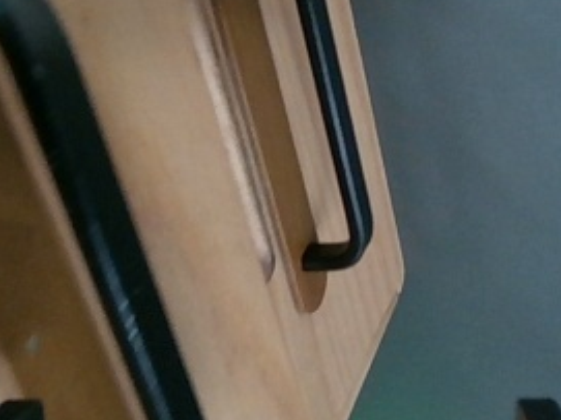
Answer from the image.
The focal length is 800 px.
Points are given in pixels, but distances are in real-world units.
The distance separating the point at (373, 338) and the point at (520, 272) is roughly 10 cm.
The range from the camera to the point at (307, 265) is 34 cm.
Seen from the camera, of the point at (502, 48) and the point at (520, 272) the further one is the point at (520, 272).
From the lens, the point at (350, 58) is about 41 cm away.
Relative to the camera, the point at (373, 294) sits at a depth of 43 cm.
